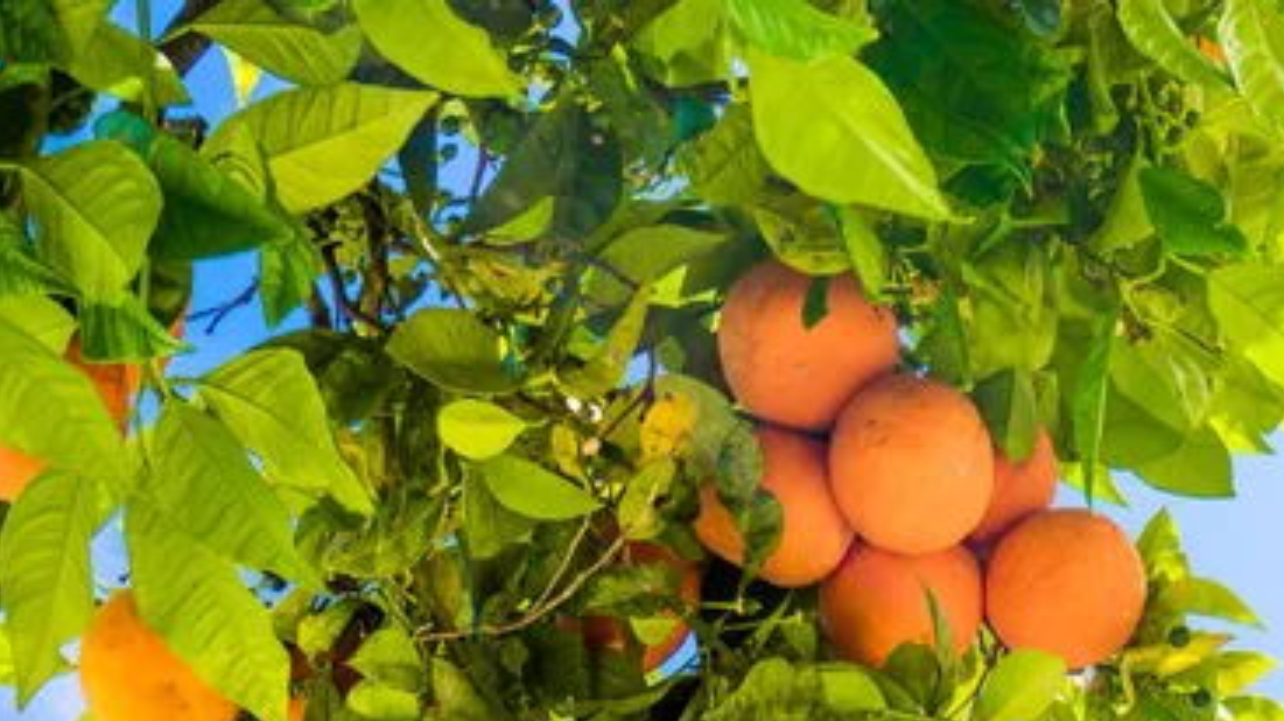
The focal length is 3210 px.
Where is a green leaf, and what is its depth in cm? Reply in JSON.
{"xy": [208, 617], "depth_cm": 113.9}
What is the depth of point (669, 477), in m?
1.317
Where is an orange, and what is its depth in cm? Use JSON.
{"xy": [19, 463], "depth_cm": 124.7}
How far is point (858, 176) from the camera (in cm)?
93.3
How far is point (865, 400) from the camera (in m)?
1.335
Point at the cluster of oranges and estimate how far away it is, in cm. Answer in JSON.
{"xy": [907, 491], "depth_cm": 131.0}
